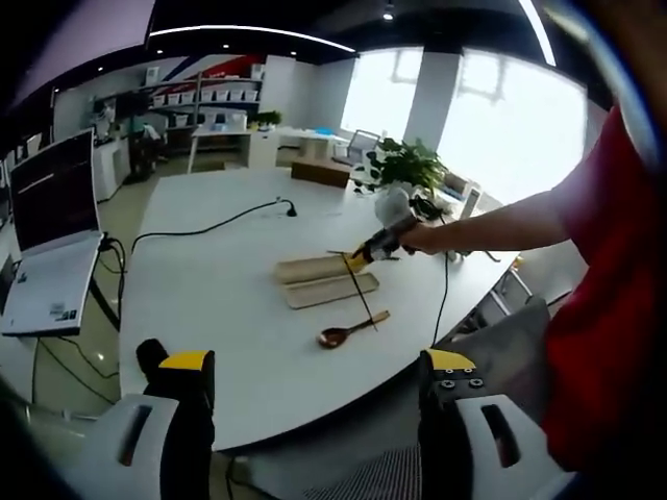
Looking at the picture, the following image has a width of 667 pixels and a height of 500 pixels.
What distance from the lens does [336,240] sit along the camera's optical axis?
68.0 centimetres

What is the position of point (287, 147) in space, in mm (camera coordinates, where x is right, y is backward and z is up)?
(-911, -4728, 2459)

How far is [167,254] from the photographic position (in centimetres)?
47.8

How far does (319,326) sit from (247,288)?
0.583 ft

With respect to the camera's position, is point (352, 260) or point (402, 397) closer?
point (402, 397)

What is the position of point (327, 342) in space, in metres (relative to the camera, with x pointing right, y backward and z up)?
(0.003, -0.374, -0.162)

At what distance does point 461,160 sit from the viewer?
2.186 metres

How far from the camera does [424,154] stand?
98.8 cm

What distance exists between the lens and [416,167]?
99.9cm

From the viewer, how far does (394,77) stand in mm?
2714

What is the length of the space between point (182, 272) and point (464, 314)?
28.95 inches

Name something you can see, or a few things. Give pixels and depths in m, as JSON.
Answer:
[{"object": "white table", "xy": [229, 302], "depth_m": 0.415}]

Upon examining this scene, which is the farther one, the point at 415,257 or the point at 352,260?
the point at 415,257

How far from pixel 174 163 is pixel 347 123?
12.382 feet

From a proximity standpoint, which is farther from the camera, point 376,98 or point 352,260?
point 376,98

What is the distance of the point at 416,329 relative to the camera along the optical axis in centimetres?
44.1

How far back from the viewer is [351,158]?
10.295 ft

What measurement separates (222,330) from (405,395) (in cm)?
36.2
